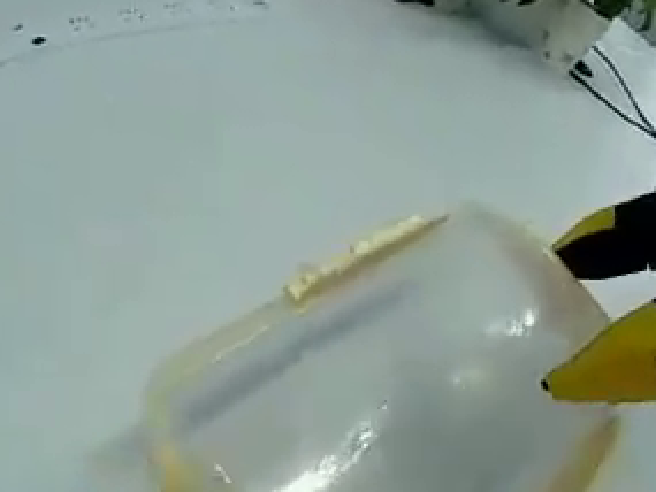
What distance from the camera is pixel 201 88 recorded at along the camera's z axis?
1.019 ft

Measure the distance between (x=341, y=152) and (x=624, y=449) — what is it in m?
0.262

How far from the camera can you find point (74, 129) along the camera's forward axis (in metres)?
0.253

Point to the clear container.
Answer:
(385,419)

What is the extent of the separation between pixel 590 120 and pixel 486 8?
20.9 centimetres

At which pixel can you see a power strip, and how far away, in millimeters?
(109, 21), 336 millimeters

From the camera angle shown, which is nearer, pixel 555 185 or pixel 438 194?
pixel 438 194

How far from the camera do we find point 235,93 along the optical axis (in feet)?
1.044

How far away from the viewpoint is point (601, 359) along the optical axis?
0.429 ft

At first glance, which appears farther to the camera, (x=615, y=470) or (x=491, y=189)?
(x=491, y=189)

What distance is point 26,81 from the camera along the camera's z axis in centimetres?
26.7

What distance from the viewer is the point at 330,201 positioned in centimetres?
28.0

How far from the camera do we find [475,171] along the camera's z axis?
1.162 ft

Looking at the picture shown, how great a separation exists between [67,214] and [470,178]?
268mm

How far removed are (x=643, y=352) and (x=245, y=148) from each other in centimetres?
23.6

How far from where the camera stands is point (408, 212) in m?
0.296

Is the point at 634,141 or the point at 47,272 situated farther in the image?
the point at 634,141

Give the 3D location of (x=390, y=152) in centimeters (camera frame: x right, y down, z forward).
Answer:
(4.2, -6.5, 33.0)

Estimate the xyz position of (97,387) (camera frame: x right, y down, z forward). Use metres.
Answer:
(-0.093, 0.054, 0.174)
